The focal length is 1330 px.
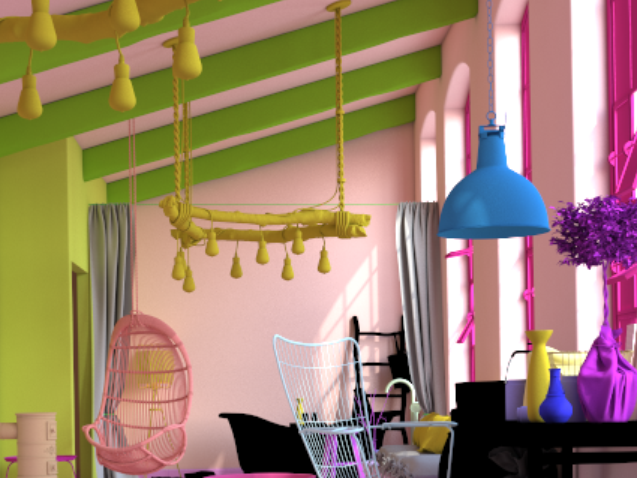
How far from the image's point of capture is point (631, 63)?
23.7ft

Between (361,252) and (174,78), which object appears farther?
(361,252)

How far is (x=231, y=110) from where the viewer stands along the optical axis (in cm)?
1253

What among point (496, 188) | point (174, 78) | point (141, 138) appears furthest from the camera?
point (141, 138)

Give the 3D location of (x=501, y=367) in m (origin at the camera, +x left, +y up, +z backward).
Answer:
(-1.32, -0.94, -9.73)

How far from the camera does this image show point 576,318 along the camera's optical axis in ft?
24.5

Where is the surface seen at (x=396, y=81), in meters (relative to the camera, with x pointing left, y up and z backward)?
(-0.71, 1.44, -12.63)

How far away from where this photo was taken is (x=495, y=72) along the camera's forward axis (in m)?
9.97

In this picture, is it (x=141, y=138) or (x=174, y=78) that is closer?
(x=174, y=78)

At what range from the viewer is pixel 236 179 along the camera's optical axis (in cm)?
1468

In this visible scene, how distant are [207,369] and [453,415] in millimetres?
7383

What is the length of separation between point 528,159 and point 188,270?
2.70 metres

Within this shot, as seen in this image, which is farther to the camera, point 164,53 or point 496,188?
point 164,53

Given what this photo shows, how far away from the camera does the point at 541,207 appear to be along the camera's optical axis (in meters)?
6.31

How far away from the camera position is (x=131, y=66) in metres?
10.1

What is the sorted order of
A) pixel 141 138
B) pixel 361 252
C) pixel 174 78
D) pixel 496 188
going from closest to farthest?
pixel 496 188, pixel 174 78, pixel 141 138, pixel 361 252

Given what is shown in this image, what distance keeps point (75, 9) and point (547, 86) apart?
293cm

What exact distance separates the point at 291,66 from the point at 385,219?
443cm

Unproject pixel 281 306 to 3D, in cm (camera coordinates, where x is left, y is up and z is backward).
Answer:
(41, -74, -1455)

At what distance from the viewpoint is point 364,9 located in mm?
10608

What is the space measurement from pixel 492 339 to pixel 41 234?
394 cm

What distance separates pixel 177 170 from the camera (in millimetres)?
9691

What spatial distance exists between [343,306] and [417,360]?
2131 mm
